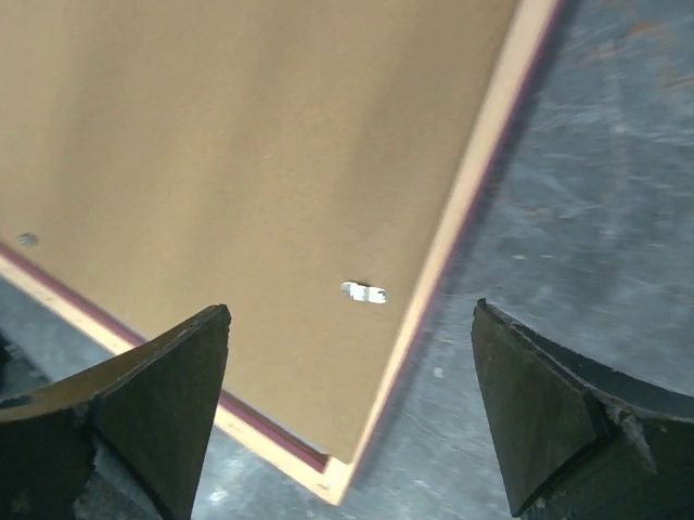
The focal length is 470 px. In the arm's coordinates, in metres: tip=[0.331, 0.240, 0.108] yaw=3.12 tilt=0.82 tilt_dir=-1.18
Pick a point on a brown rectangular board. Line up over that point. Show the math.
Brown rectangular board: pixel (195, 154)
Going straight down, the gripper lands at: (418, 273)
Offset right in the picture ≈ -0.132 m
Offset up in the picture ≈ 0.059 m
Picture right, in the arm's axes = (cos(yaw), sin(yaw)) = (cos(3.12), sin(3.12)) = (-1.000, 0.022)
Picture up, in the arm's axes = (-sin(yaw), cos(yaw)) = (-0.022, -1.000)
Move = offset right × picture right + offset up × picture up = -0.132 × (-1.000, 0.022) + 0.059 × (-0.022, -1.000) = (0.131, -0.062) m
Target = tip + move = (0.331, 0.240) + (0.131, -0.062) = (0.462, 0.178) m
Length of the move = √(0.131² + (-0.062)²) = 0.145 m
Lined up to begin with (within 0.02 m)? 0.145 ≥ 0.02, so no
